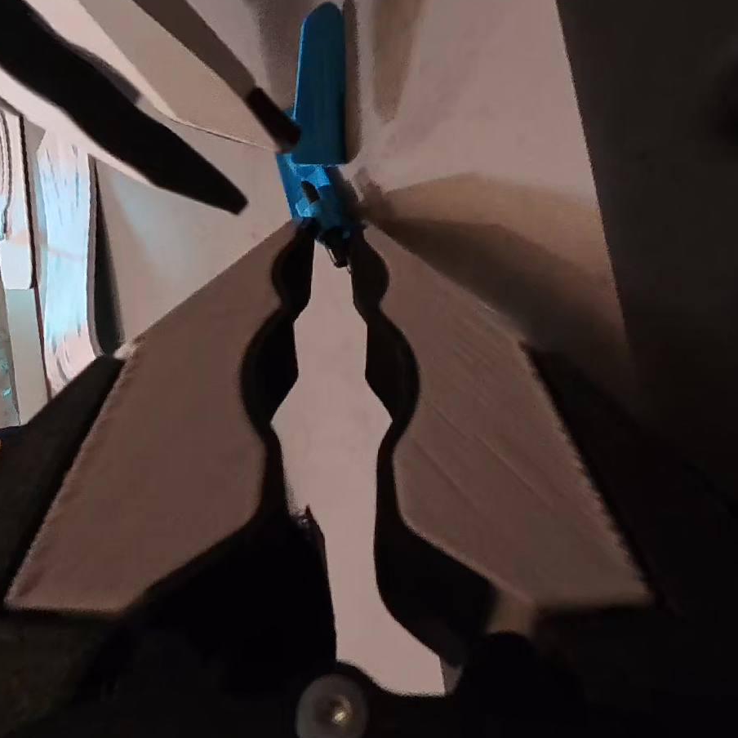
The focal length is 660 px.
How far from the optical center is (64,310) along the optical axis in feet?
1.247

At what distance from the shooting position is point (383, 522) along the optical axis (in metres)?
0.078

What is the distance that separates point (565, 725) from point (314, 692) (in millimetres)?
20

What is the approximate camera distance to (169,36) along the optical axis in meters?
0.121

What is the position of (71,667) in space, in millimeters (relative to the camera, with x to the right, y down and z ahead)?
(-27, 26, 61)

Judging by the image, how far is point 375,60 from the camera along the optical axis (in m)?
0.145

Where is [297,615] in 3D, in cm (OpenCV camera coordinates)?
(-2.2, 6.9, 20.1)

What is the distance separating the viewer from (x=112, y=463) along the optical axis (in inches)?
3.10

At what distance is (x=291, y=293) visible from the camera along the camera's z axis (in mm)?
114

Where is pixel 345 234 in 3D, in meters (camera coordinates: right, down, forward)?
(-0.006, -0.033, 0.152)

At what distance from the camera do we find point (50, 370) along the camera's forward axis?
424mm

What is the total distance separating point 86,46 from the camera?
12.5 cm

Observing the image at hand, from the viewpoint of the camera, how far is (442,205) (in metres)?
0.136
